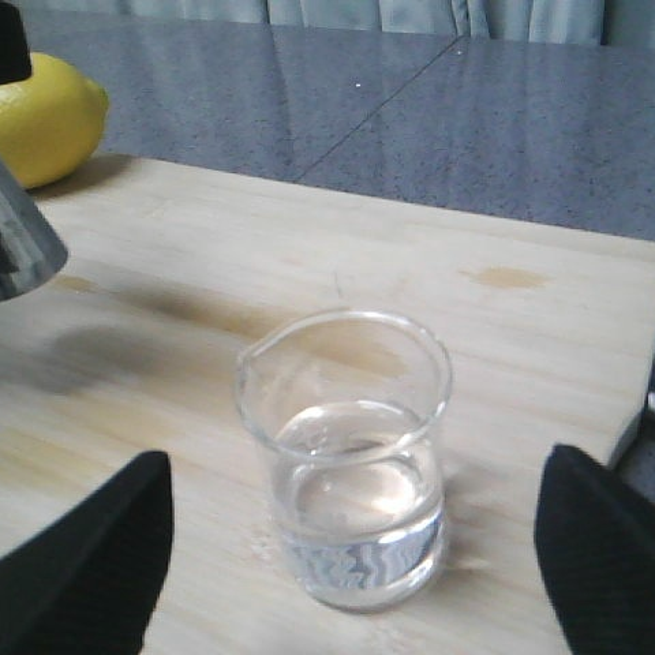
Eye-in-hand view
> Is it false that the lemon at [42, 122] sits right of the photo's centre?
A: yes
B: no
A
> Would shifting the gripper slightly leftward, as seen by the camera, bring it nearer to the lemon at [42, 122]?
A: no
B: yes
B
